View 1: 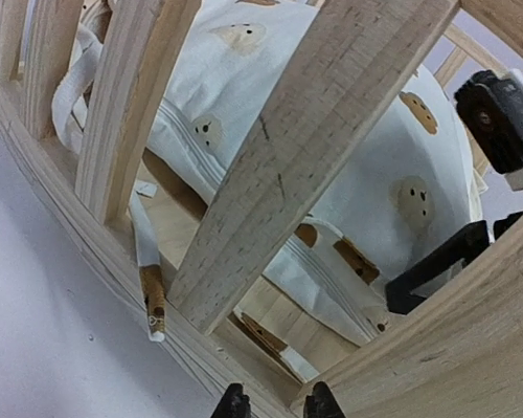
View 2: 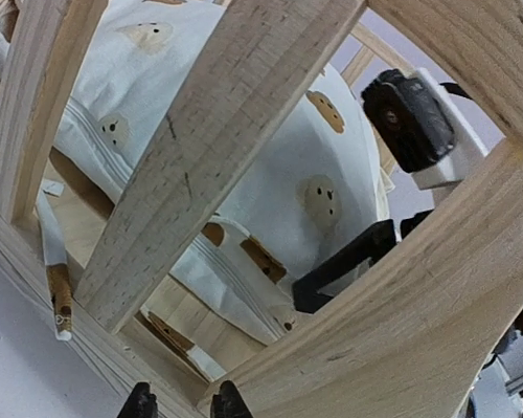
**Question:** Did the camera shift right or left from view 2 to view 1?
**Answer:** left

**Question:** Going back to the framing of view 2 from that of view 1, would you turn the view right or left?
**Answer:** right

